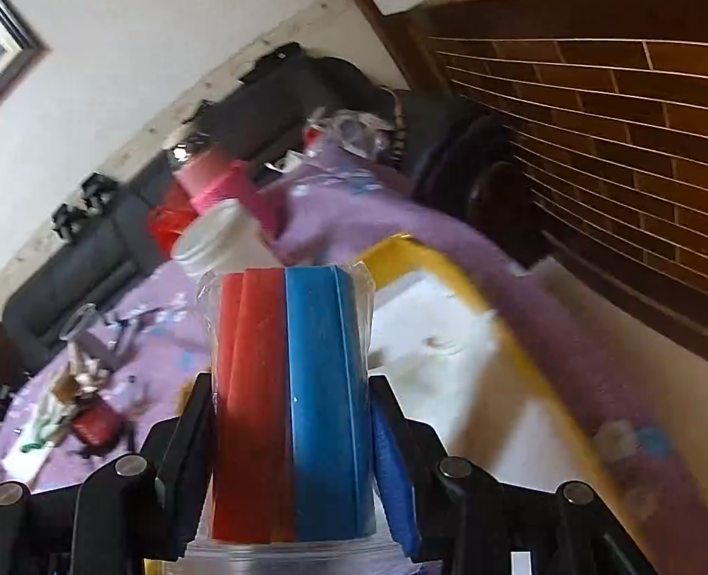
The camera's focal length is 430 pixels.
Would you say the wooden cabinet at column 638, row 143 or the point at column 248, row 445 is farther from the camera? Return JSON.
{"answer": "wooden cabinet at column 638, row 143"}
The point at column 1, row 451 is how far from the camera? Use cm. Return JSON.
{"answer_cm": 55.3}
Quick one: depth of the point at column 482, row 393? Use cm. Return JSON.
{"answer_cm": 19.4}
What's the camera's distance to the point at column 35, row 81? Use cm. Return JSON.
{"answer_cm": 121.1}
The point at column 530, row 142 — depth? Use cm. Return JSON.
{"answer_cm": 96.5}
